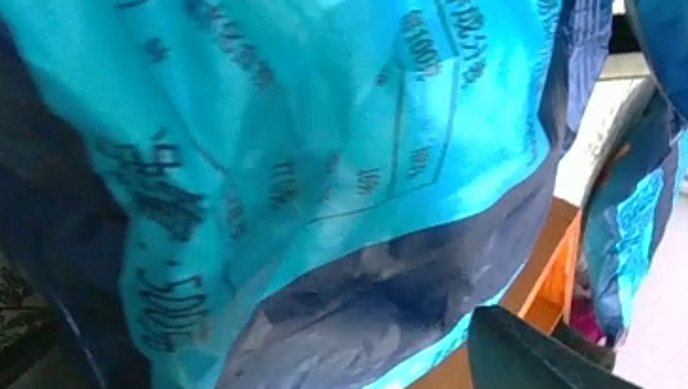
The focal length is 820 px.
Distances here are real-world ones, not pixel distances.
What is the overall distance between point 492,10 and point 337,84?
0.022 meters

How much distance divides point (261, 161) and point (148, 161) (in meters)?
0.013

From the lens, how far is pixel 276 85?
0.277 ft

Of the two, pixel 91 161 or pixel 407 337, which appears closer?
pixel 91 161

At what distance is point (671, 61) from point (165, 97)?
0.185 m

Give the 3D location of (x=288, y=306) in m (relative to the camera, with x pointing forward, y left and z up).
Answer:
(0.105, 0.007, -0.015)

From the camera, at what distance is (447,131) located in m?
0.099

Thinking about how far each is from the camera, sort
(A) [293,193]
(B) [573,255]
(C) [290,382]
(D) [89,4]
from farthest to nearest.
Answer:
(B) [573,255] → (C) [290,382] → (A) [293,193] → (D) [89,4]

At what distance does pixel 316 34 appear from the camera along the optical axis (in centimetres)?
8.3

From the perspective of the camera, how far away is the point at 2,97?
0.078 metres

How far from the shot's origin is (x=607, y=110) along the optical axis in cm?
51.3

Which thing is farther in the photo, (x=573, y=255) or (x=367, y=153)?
(x=573, y=255)

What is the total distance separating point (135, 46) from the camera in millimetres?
76

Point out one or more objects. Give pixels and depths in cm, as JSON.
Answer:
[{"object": "blue bag", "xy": [250, 85], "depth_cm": 8.4}]

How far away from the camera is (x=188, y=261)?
0.300 ft

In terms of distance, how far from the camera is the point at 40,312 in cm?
13.5

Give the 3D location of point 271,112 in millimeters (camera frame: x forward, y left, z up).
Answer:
(86, 8, 9)
